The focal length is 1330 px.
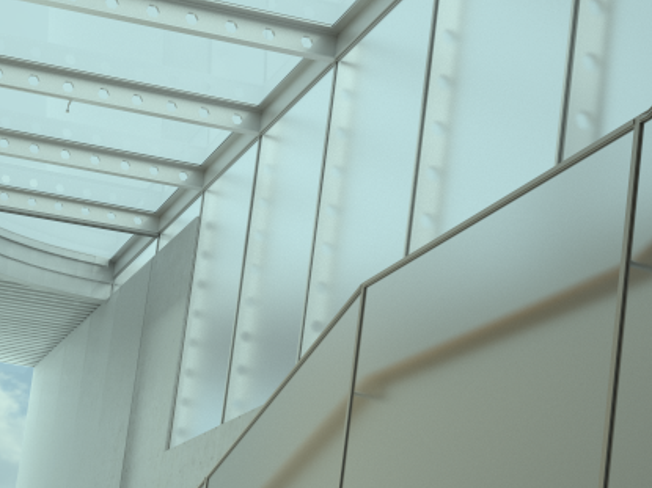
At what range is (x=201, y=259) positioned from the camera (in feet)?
43.2

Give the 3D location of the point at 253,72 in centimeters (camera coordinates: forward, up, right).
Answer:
(1148, 136, -61)

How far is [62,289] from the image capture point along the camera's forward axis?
1462cm

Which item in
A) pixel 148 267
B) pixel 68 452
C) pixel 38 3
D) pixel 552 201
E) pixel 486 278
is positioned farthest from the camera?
pixel 148 267

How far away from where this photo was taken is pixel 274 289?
10806 mm

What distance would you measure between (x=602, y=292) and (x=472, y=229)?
78 centimetres

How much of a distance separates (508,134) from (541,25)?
22.1 inches

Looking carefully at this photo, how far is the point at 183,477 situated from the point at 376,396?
7.98 metres

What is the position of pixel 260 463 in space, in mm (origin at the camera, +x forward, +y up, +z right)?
(5194, -854, -253)

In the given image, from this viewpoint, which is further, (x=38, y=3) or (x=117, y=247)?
(x=117, y=247)

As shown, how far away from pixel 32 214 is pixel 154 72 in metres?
3.74

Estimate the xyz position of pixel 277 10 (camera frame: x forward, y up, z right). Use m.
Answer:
(10.39, 1.66, -0.38)

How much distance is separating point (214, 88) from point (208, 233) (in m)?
1.81

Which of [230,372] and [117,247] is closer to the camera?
[230,372]

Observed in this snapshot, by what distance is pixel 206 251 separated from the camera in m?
13.1

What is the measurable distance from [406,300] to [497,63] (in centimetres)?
392

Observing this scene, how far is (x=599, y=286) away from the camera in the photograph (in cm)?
323

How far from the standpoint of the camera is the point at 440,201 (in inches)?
323

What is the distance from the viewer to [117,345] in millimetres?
14679

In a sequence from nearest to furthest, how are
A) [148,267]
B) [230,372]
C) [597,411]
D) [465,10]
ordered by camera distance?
[597,411] → [465,10] → [230,372] → [148,267]

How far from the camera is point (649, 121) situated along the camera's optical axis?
3227 millimetres

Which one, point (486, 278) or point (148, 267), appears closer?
point (486, 278)

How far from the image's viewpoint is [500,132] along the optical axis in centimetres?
768
